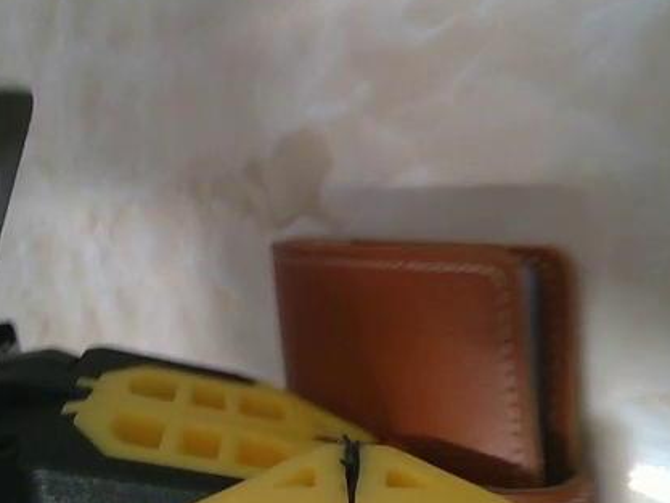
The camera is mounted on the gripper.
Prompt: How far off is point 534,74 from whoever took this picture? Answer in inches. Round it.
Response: 5

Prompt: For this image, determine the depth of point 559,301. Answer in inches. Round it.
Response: 4

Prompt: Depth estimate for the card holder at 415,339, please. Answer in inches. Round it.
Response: 5

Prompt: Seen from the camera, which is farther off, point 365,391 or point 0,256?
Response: point 0,256

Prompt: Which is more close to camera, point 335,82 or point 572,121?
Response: point 572,121

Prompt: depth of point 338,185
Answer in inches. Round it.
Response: 6

